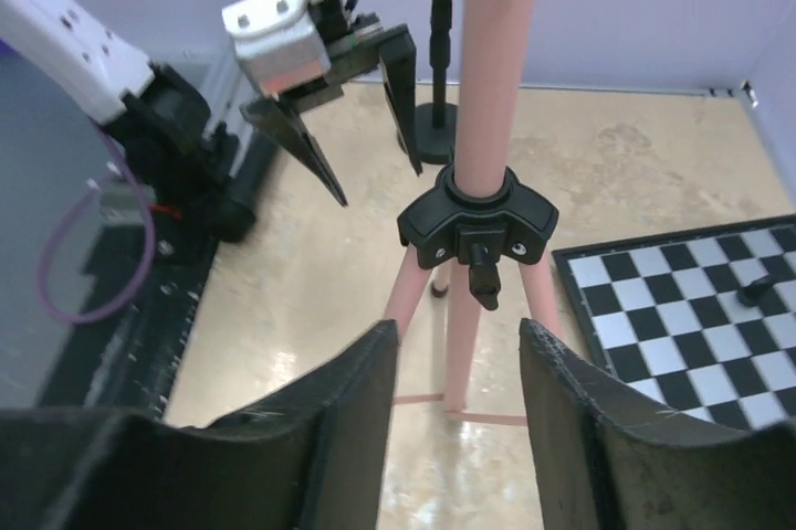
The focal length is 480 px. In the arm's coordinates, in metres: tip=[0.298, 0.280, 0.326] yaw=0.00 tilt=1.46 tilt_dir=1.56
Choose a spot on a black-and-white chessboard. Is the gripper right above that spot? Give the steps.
Black-and-white chessboard: pixel (746, 367)
Spot straight below the gripper: (422, 527)
Error right in the picture: about 0.307 m
Error up in the picture: about 0.137 m
Picture right, in the arm's axes = (cos(yaw), sin(yaw)) = (cos(0.00), sin(0.00)) = (1.000, 0.000)
Picture up, in the arm's axes = (-sin(yaw), cos(yaw)) = (0.000, 1.000)
Move = error right * picture right + error up * picture up = 0.307 * (1.000, 0.000) + 0.137 * (0.000, 1.000) = (0.307, 0.137) m
New position = tip + move = (0.298, 0.280) + (0.307, 0.137) = (0.605, 0.417) m
Length of the move = sqrt(0.307^2 + 0.137^2) = 0.336 m
Lined up (within 0.02 m)? 0.336 >= 0.02, so no
